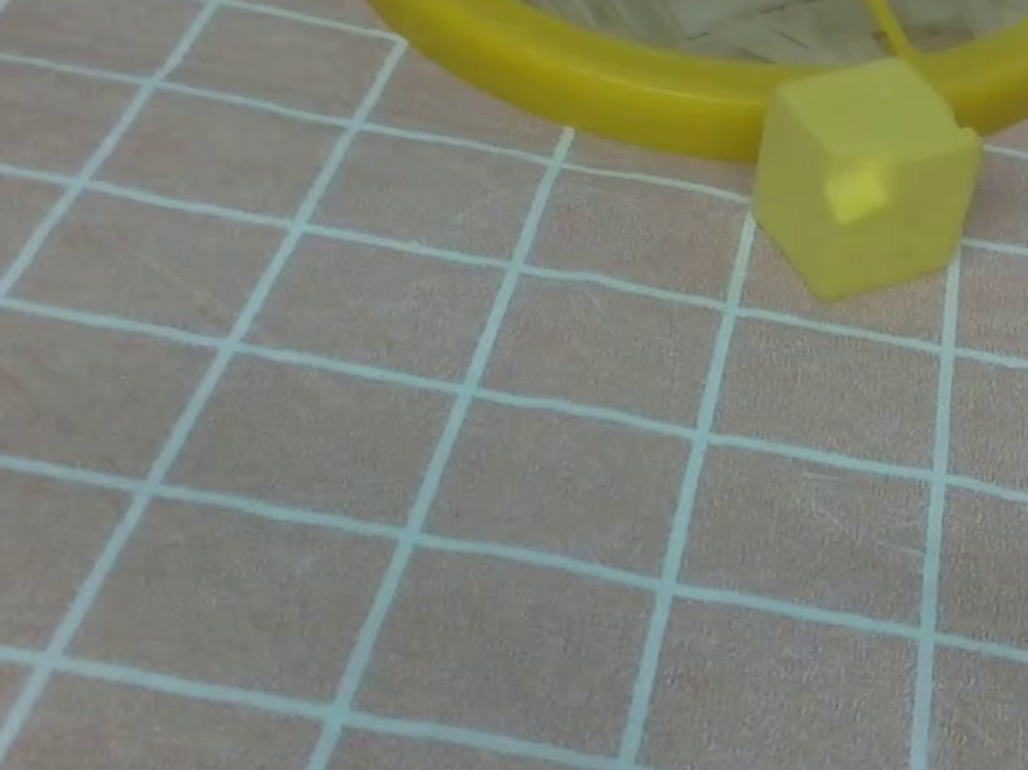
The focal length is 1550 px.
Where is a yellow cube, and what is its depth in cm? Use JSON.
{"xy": [870, 160], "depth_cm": 34.5}
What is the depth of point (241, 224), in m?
0.36
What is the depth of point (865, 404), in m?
0.35
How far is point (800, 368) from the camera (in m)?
0.36
